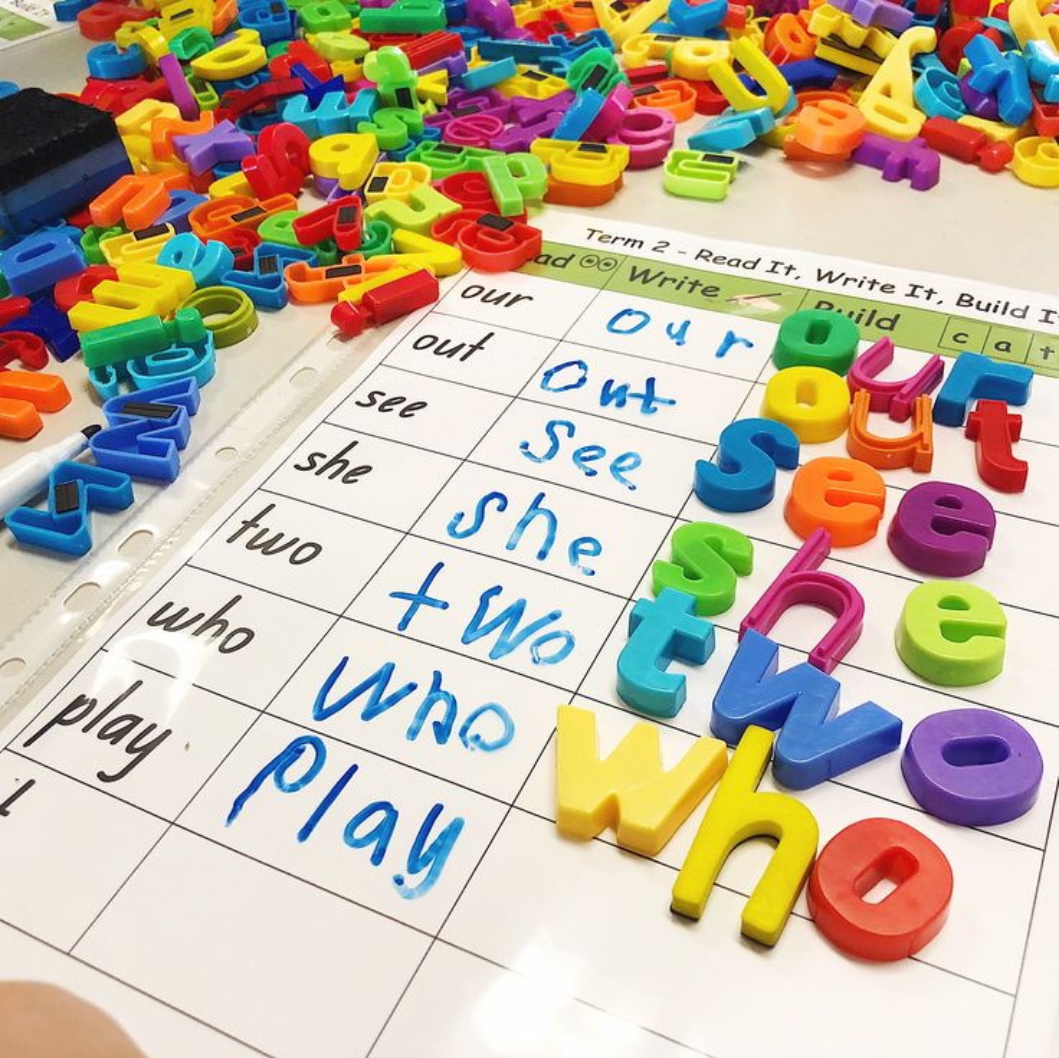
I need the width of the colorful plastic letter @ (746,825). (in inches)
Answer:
I'd say 0.9 in.
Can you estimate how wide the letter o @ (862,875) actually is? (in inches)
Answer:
It measures about 1.1 in.
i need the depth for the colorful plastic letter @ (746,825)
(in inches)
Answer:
Depth: 12.8 in.
